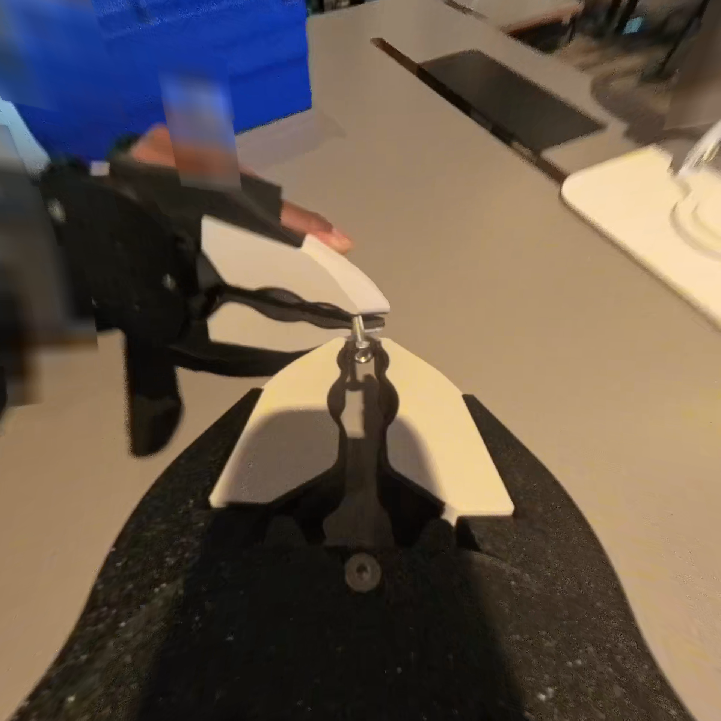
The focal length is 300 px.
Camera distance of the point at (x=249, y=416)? About 8 cm.
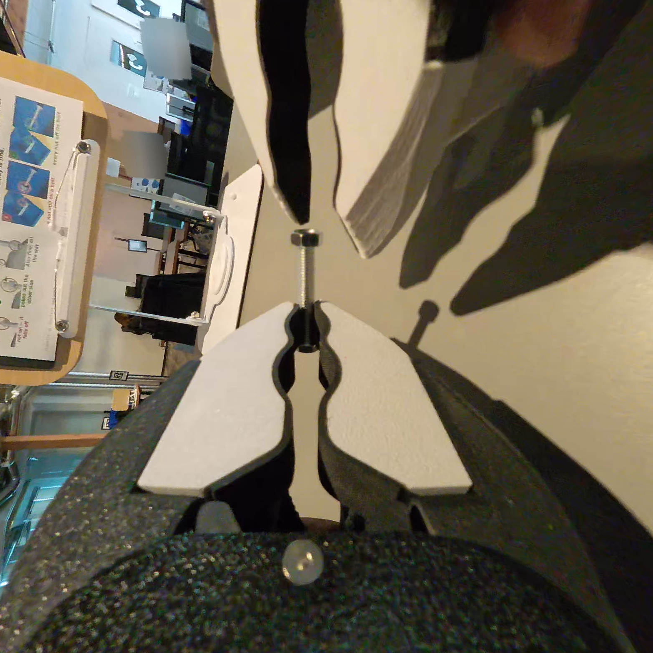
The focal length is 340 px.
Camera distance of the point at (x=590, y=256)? About 10 cm.
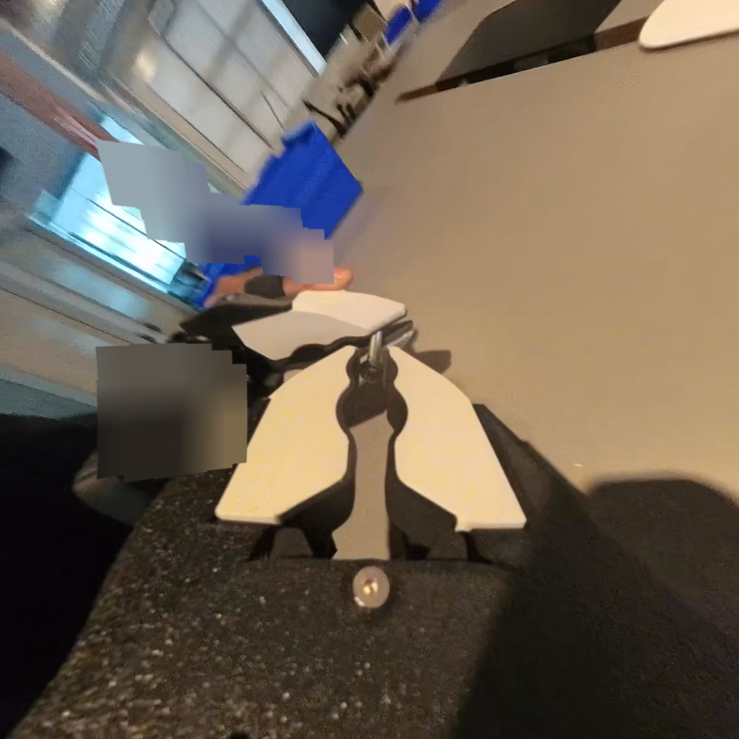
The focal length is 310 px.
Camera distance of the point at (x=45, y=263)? About 293 cm.
